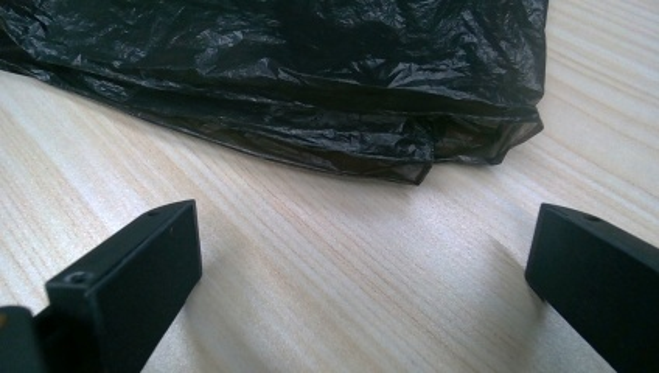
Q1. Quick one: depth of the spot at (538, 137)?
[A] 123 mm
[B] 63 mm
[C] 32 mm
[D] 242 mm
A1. [A] 123 mm

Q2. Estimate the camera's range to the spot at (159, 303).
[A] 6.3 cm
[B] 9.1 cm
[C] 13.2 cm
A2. [A] 6.3 cm

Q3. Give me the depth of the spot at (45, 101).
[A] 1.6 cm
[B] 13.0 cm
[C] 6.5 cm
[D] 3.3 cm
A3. [B] 13.0 cm

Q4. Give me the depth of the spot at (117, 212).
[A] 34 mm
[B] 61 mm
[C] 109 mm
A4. [C] 109 mm

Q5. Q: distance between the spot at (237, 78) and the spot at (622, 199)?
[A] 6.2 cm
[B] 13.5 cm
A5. [B] 13.5 cm

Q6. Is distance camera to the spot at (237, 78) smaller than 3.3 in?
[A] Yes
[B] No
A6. [B] No

